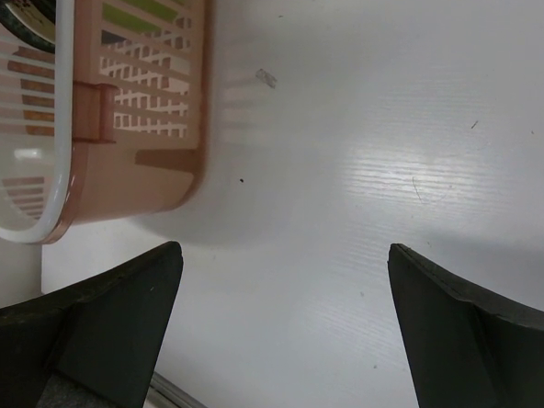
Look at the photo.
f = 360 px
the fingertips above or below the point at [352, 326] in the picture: Above.
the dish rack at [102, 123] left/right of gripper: Left.
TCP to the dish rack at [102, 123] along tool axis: 0.146 meters.
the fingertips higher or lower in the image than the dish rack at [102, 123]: Lower.
